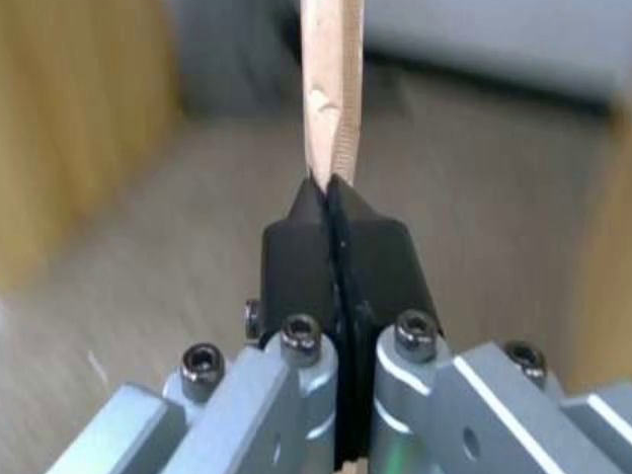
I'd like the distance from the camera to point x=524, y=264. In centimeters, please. 67.1 centimeters
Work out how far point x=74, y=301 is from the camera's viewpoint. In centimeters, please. 60.7 centimeters
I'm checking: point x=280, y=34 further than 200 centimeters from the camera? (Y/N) N
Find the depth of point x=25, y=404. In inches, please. 20.7 inches
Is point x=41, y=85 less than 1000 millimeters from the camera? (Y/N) Y
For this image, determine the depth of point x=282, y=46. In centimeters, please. 92.1 centimeters
